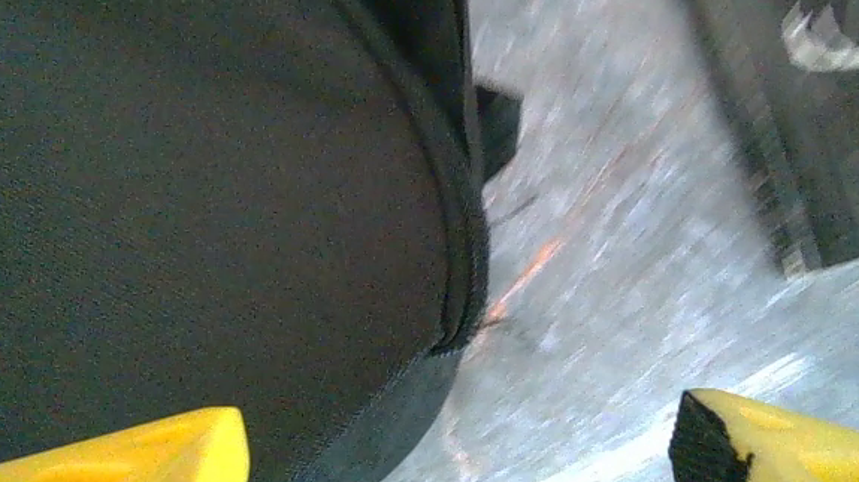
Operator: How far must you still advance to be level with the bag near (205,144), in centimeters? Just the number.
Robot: 7.2
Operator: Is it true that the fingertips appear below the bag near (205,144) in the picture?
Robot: yes
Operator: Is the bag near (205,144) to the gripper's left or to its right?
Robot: left
